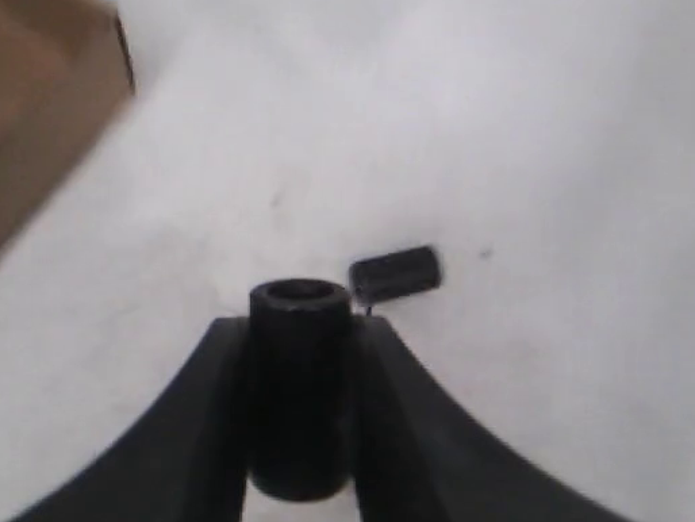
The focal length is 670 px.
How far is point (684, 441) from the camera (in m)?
0.295
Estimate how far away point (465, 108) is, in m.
0.375
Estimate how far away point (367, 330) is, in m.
0.109
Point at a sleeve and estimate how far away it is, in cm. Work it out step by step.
Position in the image: (299, 406)
Opposite edges: (300, 279), (300, 502)
Size in the image = 502 - 279 = 223 px
Physical size: about 3.5 cm
Depth = focal length * physical size / size in the image = 670 * 3.5 / 223 = 10.5 cm
